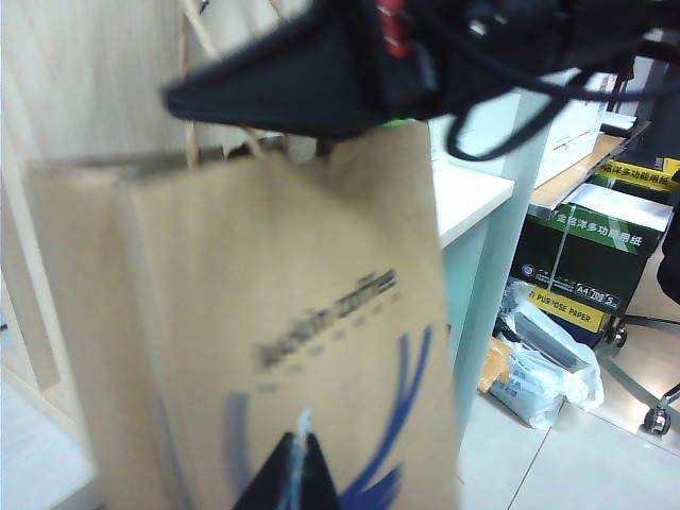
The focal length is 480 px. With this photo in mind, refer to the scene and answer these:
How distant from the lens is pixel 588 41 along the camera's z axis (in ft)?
0.598

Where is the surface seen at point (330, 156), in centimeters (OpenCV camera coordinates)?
(-0.9, -4.7, 22.8)

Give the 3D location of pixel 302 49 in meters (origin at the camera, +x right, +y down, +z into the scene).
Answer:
(-0.016, -0.070, 0.164)

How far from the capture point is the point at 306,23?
16.2 cm

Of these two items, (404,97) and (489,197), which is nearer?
(404,97)

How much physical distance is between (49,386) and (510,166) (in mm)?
658

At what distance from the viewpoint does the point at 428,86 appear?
160mm

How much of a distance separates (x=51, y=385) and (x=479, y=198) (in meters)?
0.550

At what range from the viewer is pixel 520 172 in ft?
2.403

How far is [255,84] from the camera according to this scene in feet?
0.539

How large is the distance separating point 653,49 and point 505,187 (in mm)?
532

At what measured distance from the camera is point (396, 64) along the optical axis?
0.155 m

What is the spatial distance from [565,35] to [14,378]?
350 mm

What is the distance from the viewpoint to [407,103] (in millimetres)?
163

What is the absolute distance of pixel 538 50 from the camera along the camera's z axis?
0.586 feet

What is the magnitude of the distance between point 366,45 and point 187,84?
61 mm

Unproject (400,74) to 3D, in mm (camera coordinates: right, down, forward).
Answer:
(16, -59, 156)

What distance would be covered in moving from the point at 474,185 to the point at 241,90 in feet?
1.980

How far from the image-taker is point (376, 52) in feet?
0.502

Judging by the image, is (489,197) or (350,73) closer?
(350,73)
